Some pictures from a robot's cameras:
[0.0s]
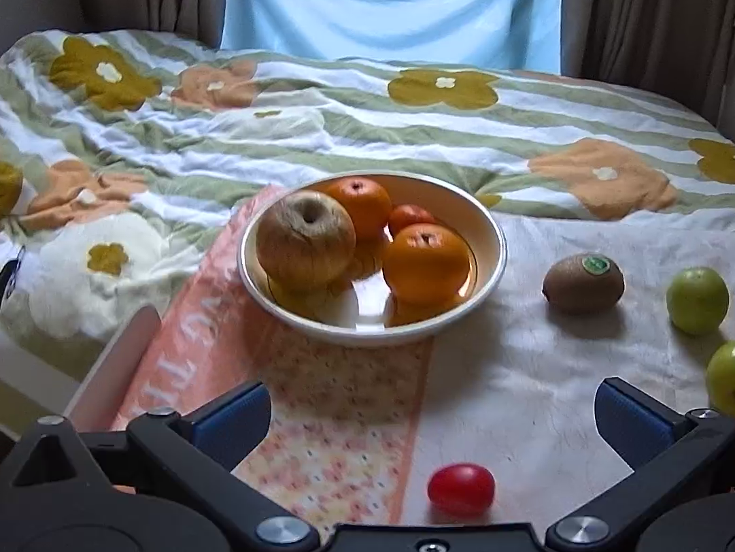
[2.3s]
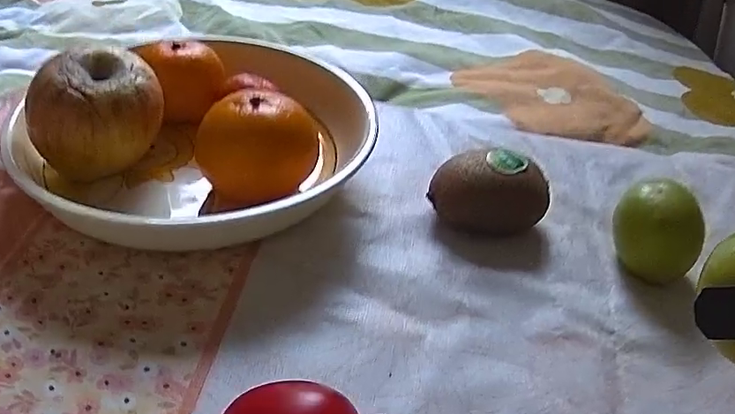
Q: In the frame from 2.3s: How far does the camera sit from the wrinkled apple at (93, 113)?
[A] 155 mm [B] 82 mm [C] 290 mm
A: C
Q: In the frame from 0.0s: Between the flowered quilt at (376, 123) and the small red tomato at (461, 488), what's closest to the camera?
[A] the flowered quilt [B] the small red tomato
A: B
